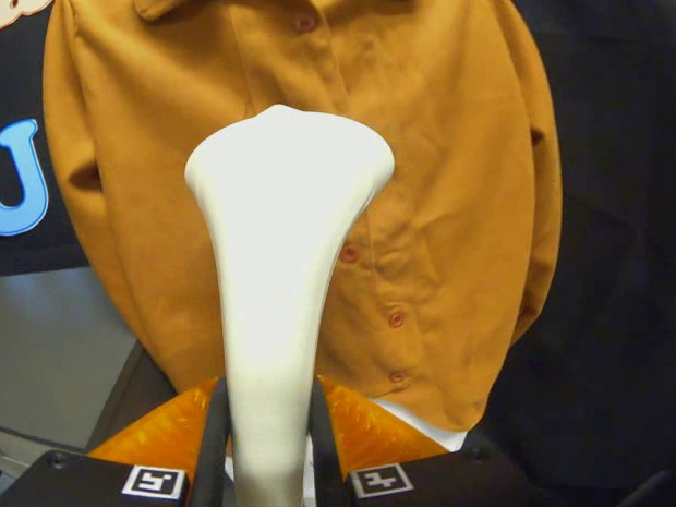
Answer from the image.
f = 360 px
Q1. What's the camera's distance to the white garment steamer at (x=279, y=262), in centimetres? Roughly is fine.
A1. It's about 12 centimetres away.

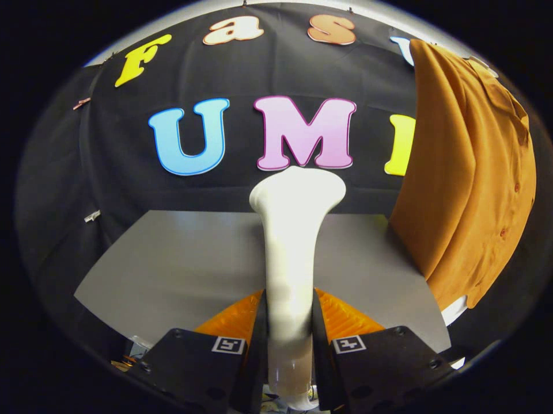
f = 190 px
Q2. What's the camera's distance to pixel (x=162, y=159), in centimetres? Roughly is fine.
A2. It's about 66 centimetres away.

